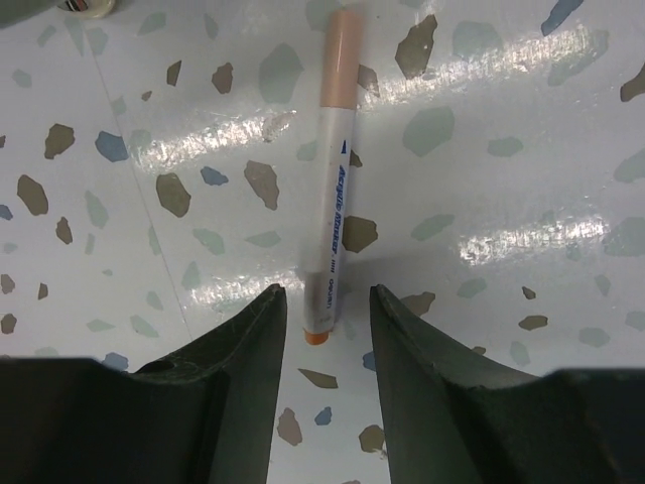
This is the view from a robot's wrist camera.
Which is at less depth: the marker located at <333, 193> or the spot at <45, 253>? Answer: The marker located at <333, 193> sits closer.
